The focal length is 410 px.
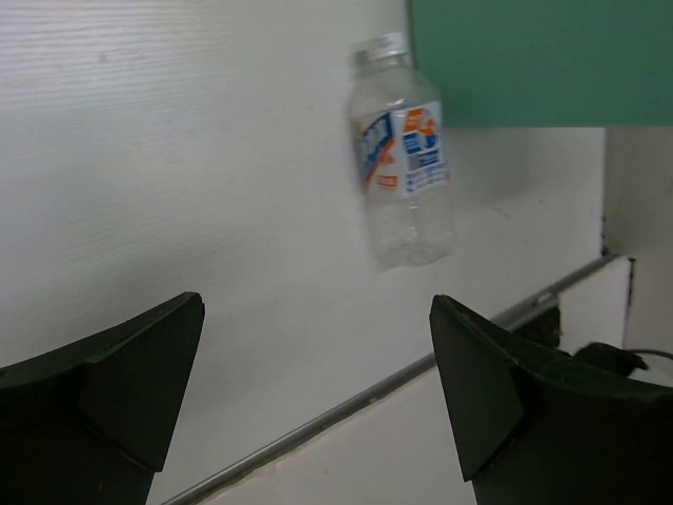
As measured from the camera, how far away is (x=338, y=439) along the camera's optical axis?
1.436 ft

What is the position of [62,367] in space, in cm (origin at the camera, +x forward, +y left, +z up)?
(8.1, 5.3, -2.2)

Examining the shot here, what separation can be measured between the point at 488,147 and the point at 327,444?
0.371 m

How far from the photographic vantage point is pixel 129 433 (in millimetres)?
99

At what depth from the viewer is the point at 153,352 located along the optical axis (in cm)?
11.2

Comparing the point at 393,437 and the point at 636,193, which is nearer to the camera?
the point at 393,437

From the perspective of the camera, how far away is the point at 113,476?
92 millimetres

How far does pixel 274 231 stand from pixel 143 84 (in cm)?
14.7

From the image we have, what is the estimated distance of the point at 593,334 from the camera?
2.246 ft

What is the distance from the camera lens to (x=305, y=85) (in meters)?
0.343

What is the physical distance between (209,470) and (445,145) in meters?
0.393

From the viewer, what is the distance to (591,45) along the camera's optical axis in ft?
0.814

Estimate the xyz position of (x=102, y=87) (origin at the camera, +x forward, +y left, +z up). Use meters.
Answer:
(0.271, 0.150, 0.112)

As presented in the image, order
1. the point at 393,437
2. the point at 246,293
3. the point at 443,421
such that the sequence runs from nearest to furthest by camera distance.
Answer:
the point at 246,293
the point at 393,437
the point at 443,421

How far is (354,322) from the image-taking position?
423 mm

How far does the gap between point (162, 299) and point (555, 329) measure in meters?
0.557

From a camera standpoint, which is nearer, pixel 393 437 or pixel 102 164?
pixel 102 164

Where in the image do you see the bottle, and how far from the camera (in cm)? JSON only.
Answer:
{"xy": [405, 175], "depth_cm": 34.0}
